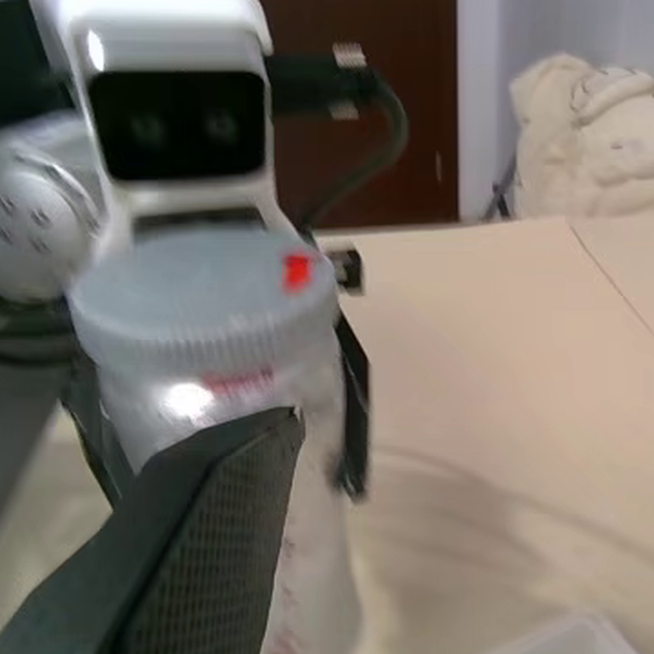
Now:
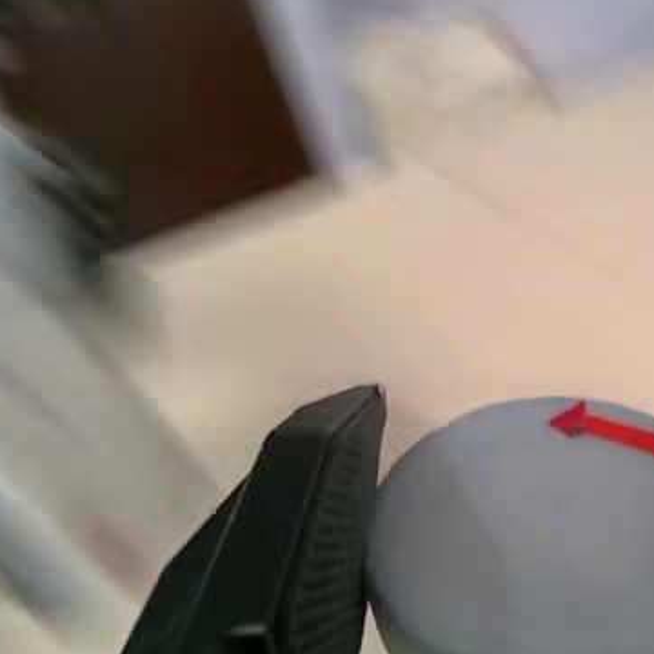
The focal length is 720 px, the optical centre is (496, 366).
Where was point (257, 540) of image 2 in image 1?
on the gripper
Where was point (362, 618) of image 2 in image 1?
on the gripper
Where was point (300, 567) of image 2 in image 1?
on the gripper
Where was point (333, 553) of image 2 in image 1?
on the gripper
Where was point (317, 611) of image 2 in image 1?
on the gripper
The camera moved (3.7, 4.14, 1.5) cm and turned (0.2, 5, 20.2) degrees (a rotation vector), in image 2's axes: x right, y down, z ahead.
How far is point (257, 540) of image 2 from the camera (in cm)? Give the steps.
Match in image 1: it moves with the camera, so can't triangulate
Depth ≈ 6.4 cm
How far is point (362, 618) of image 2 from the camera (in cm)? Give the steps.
Match in image 1: it moves with the camera, so can't triangulate
Depth ≈ 8.1 cm
